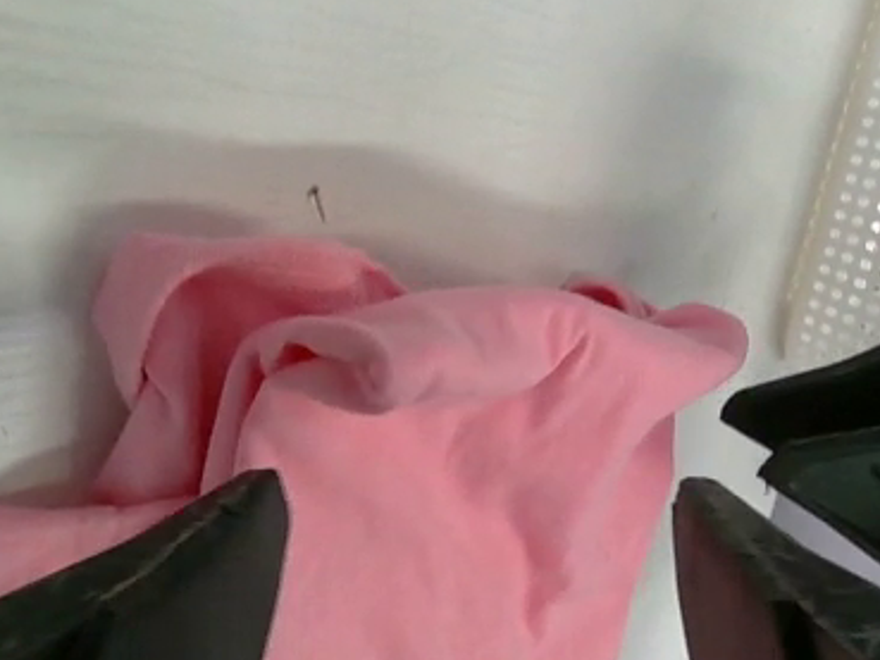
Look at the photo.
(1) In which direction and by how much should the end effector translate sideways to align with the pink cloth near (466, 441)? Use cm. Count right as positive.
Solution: -0.6
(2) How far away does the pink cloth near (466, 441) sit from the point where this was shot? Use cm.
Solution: 23.5
